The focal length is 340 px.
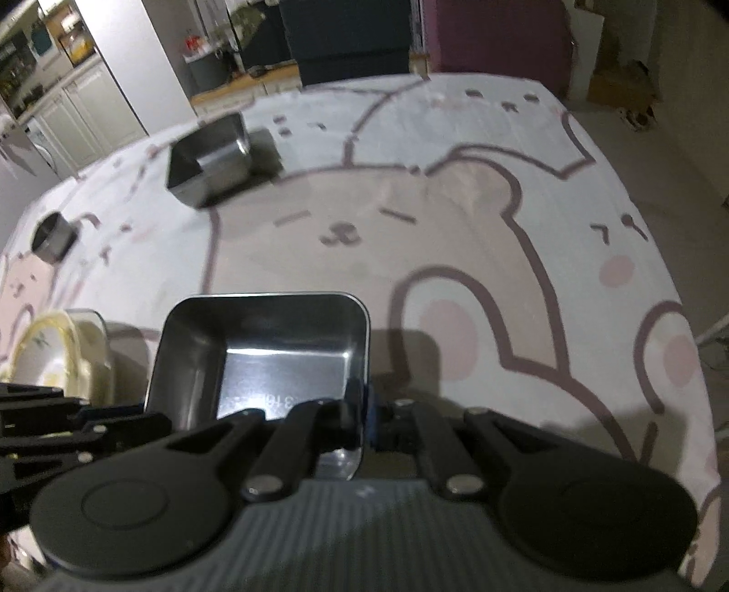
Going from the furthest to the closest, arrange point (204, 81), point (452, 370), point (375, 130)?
point (204, 81)
point (375, 130)
point (452, 370)

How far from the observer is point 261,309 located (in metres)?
0.187

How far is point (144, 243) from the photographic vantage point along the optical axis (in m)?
0.337

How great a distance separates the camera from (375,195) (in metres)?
0.312

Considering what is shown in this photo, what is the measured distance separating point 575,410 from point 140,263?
44.2 centimetres

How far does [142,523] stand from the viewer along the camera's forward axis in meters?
0.038

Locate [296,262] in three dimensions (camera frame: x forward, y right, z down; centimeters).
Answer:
(28.8, -5.9, -4.1)

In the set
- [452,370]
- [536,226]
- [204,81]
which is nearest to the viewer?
[452,370]

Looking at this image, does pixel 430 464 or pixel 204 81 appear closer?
pixel 430 464

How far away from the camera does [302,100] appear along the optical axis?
42.7 centimetres

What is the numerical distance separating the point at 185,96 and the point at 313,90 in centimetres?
186.4

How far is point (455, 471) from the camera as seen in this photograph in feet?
0.196

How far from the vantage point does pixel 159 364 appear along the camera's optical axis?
0.545 ft

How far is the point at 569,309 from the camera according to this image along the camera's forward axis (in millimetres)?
233

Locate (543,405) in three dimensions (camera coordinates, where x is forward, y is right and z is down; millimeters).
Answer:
(205, 123, 66)

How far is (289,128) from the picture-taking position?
1.290ft

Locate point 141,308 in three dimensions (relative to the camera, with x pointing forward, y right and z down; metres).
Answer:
(0.293, -0.229, -0.001)

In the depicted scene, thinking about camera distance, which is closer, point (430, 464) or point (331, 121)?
point (430, 464)

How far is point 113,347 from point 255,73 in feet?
6.577

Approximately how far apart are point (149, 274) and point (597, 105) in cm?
260.1

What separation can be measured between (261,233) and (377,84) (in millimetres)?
309

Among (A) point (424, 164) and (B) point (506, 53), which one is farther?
(B) point (506, 53)
